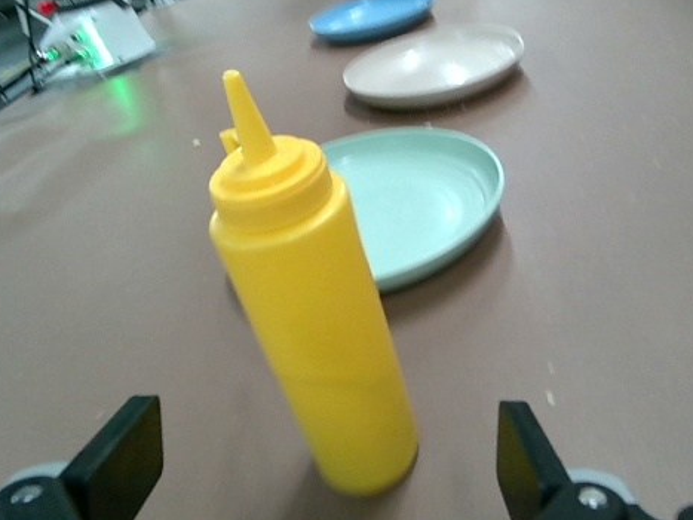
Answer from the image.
I need the yellow squeeze bottle at (285, 236) at the mint-green plate at (426, 186). Do I move it left or right in the picture?
right
The yellow squeeze bottle at (285, 236) stays put while the mint-green plate at (426, 186) is moved to it. Is that move closer to the camera or farther from the camera?
closer
Which way in the image should the gripper move, vertically, to back off from the yellow squeeze bottle at (285, 236)? Reply with up or down.
down
